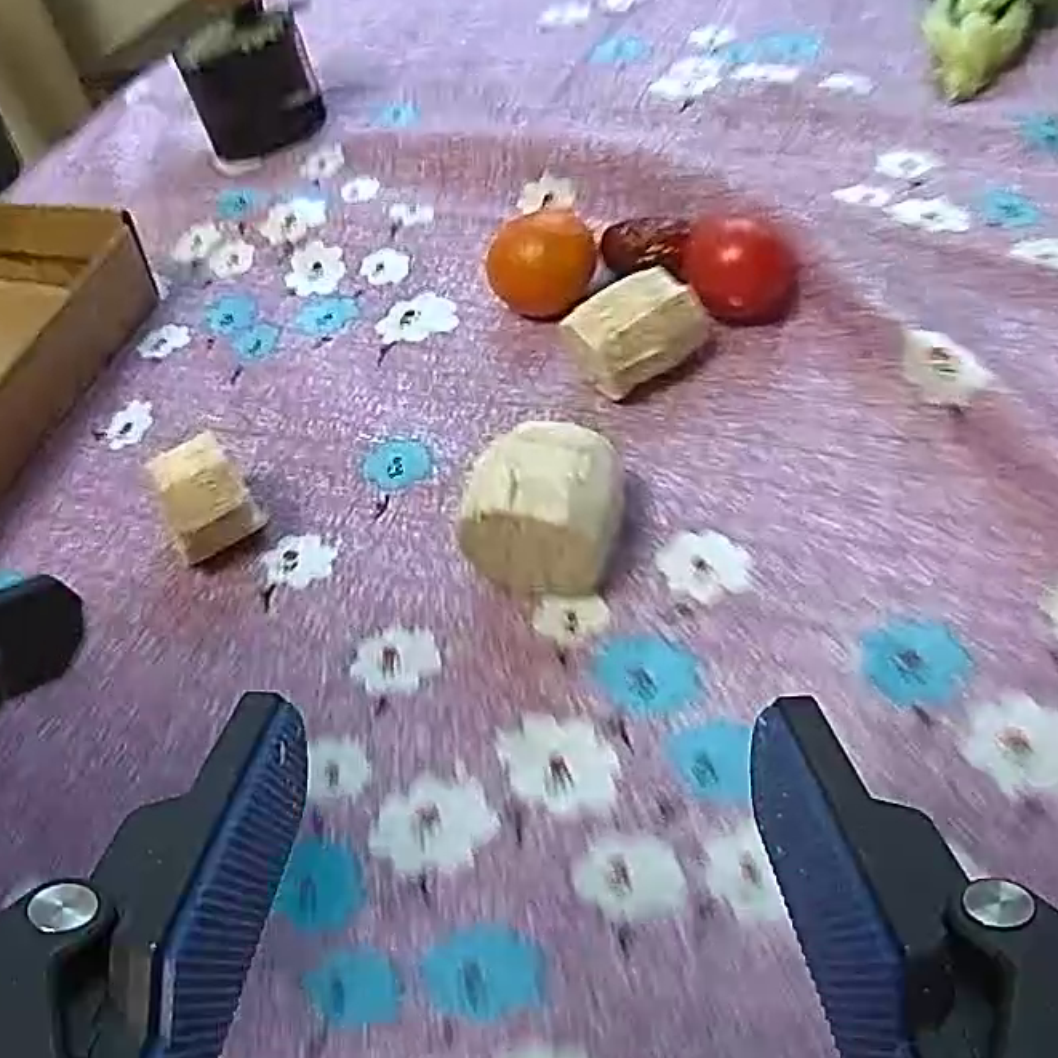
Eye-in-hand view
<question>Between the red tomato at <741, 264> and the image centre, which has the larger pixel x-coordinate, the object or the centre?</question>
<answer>the object</answer>
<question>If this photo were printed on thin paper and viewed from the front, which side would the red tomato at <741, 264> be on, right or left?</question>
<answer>right</answer>
